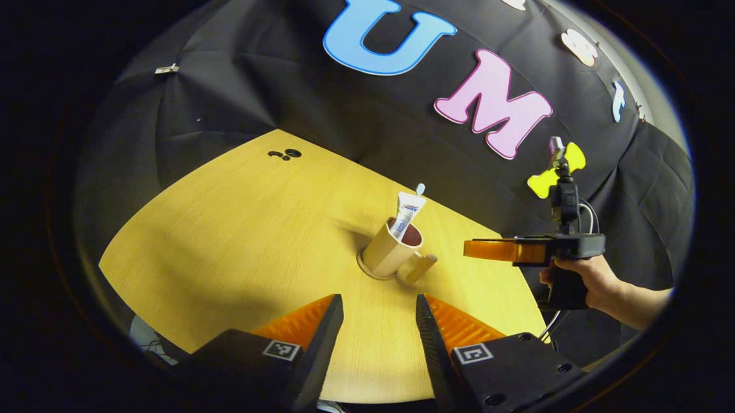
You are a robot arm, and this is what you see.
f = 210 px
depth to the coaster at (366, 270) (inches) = 15.2
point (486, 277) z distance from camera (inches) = 20.9
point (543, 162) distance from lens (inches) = 21.9
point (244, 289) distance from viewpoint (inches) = 9.8
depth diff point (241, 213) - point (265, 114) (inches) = -10.2
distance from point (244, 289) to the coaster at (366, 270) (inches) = 9.0
